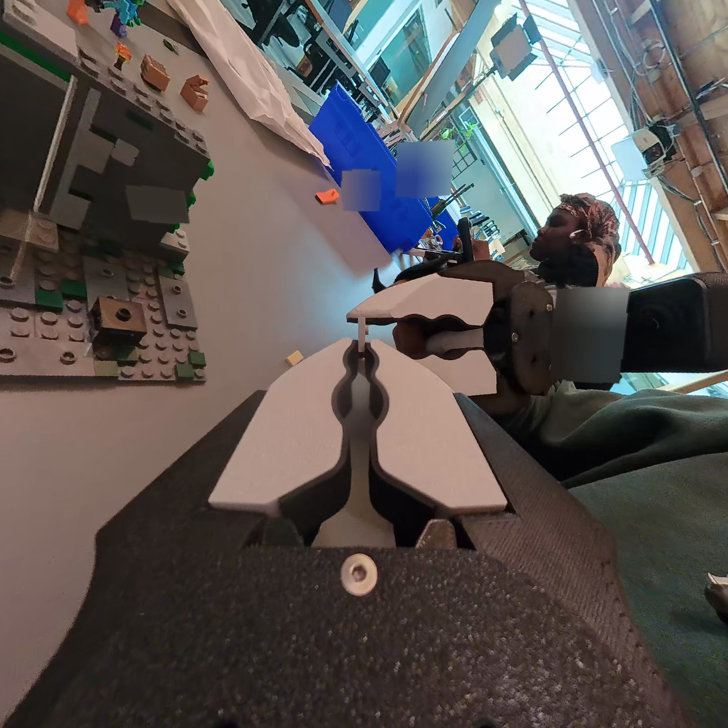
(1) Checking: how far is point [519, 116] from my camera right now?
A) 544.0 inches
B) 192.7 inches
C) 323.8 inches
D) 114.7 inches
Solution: B
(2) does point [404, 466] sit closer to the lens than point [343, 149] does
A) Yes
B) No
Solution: A
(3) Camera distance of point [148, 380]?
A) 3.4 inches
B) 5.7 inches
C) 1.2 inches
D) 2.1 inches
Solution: B
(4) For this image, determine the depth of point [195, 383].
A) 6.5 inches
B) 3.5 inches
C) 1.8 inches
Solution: A
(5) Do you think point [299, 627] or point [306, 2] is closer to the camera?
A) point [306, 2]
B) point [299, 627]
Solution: B
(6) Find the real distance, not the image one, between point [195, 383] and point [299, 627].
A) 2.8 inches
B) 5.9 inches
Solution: B
